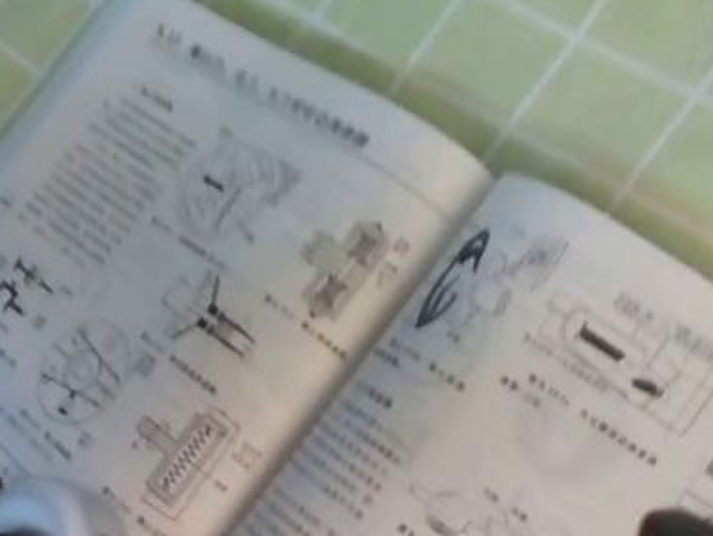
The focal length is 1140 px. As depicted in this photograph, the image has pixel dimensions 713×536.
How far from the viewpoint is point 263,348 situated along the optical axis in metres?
0.374

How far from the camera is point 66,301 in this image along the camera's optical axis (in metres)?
0.408

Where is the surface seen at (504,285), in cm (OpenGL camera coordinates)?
(4.5, -0.6, -35.8)

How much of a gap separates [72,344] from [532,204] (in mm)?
166

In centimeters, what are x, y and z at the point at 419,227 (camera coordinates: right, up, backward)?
(2.1, 1.3, -37.9)

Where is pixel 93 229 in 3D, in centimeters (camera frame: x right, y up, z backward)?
(-9.7, 1.4, -41.8)

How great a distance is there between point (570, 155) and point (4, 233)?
8.32 inches

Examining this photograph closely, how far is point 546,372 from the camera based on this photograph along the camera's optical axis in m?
0.350

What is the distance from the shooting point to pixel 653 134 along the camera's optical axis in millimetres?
389

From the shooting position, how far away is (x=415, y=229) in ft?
1.242

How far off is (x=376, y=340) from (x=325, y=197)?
0.054 meters

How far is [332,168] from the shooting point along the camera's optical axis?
394 millimetres

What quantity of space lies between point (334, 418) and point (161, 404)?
0.060m

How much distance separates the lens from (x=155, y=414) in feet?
1.234

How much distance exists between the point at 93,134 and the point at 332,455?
0.164 metres

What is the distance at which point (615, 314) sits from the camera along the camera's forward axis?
0.351 m

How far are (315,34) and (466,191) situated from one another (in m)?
0.095

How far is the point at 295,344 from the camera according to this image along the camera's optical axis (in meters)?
0.373

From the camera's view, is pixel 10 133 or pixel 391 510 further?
pixel 10 133
